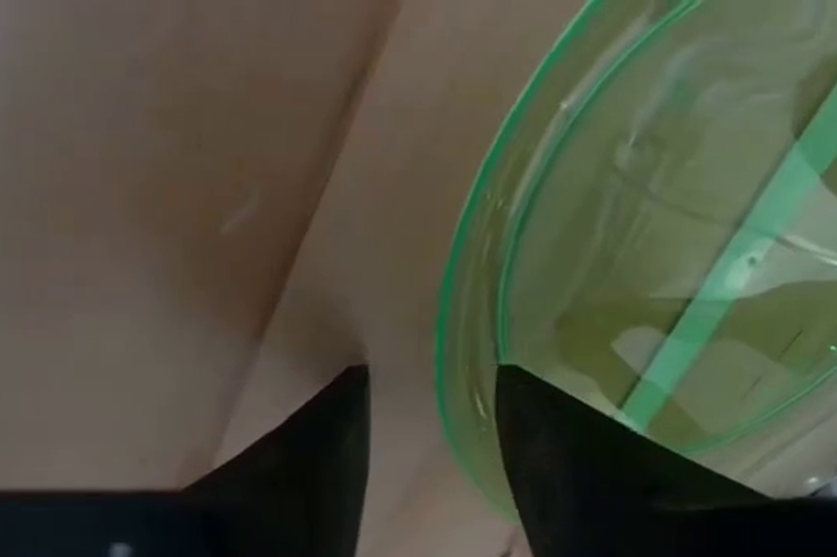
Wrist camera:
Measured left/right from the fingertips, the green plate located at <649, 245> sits 41 millimetres to the right.
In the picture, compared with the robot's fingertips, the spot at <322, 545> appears lower.
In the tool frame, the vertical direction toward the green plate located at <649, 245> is up.
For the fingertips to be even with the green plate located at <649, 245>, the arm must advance 5 millimetres.
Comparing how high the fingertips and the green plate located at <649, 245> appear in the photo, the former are lower.
